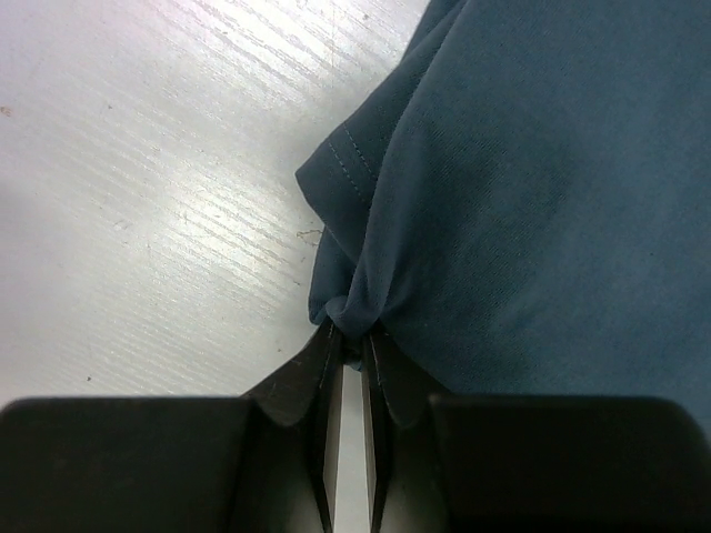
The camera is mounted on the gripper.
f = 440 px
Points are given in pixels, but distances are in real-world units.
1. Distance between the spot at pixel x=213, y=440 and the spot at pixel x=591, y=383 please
0.146 m
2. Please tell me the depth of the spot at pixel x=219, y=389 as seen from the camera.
0.161 m
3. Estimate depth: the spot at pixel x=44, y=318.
0.152 m
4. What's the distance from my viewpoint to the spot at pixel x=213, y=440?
0.038 m
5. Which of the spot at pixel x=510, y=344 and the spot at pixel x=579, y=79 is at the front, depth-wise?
the spot at pixel x=579, y=79
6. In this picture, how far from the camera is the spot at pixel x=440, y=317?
0.138 m
